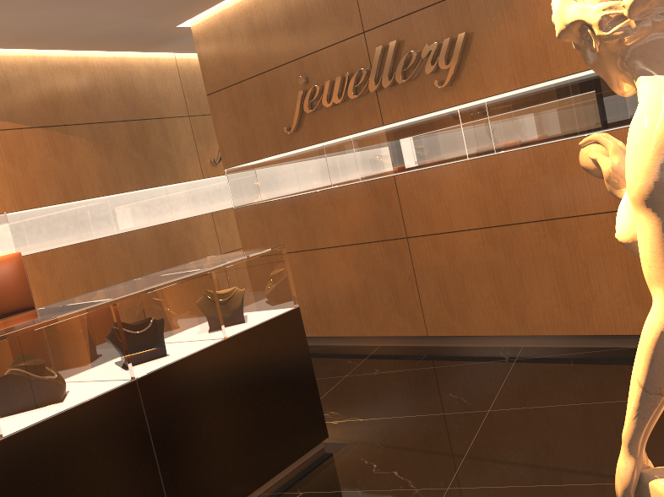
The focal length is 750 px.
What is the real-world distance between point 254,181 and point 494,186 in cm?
265

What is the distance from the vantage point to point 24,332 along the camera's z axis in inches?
114

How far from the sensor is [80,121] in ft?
24.6

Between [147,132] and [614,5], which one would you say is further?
[147,132]

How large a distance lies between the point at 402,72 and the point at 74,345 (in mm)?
3520

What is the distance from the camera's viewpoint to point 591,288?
506 cm

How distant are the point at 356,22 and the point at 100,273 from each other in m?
3.57

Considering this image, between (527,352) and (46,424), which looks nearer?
(46,424)

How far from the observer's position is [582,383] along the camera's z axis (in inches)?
178

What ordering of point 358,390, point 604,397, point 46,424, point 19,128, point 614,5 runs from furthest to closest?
point 19,128
point 358,390
point 604,397
point 46,424
point 614,5

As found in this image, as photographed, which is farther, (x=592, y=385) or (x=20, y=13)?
(x=20, y=13)

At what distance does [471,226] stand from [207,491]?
2942 mm

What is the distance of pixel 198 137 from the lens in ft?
29.0

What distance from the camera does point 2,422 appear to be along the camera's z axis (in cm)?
279

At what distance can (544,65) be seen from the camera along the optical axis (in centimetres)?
495

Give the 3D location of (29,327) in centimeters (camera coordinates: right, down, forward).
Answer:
(-118, 31, 293)

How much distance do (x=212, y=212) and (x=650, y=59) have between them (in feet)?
25.7

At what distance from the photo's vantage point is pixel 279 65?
6648 millimetres

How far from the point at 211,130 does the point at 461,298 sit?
4.44m

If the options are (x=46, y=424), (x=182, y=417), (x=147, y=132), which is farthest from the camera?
(x=147, y=132)

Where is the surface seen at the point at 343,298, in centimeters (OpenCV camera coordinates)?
(10, 45, 673)

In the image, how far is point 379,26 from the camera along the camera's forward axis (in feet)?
19.1

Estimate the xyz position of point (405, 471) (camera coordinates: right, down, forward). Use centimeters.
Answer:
(37, 114, 380)
